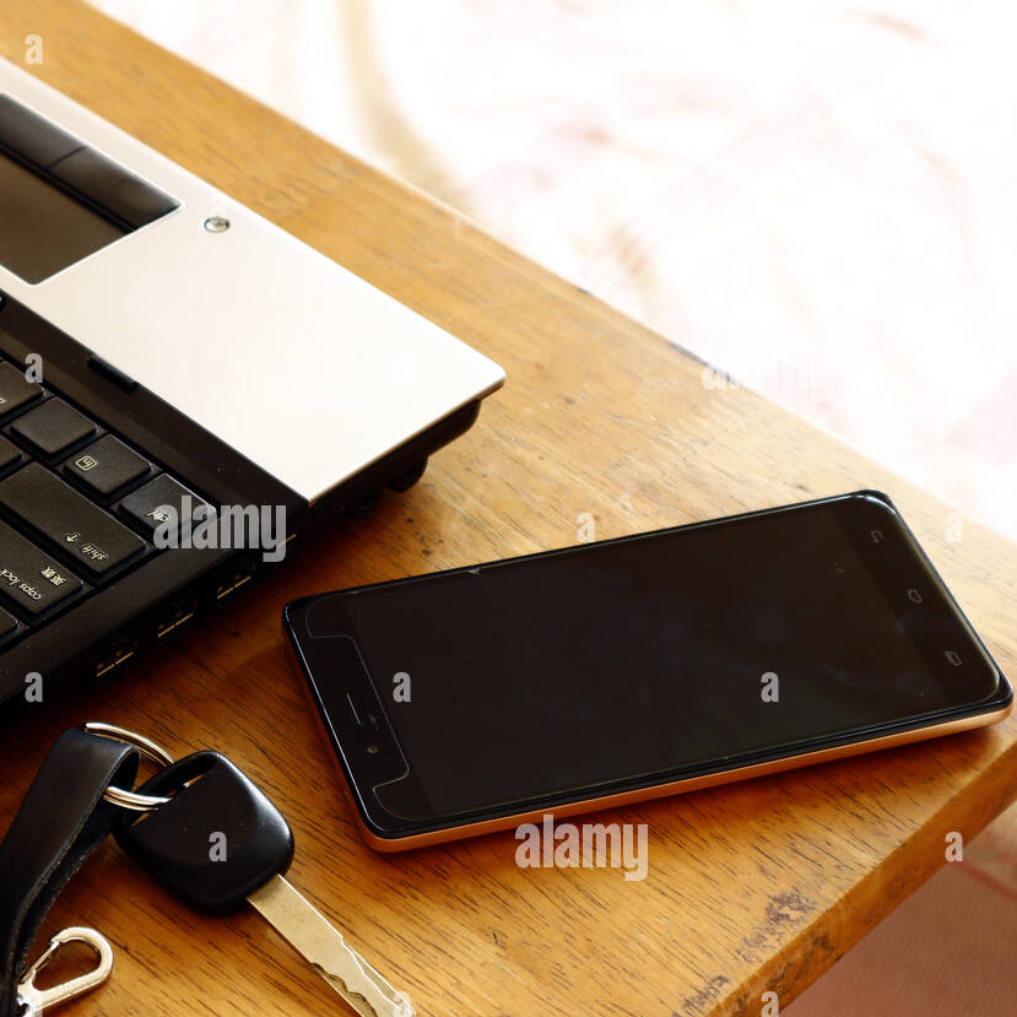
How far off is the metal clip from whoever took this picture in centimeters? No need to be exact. That's 46 centimeters.
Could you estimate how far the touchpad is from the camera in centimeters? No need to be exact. Depth: 60 centimeters.
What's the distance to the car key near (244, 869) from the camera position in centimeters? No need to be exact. Estimated at 47 centimeters.
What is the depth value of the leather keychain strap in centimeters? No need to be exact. Looks like 46 centimeters.
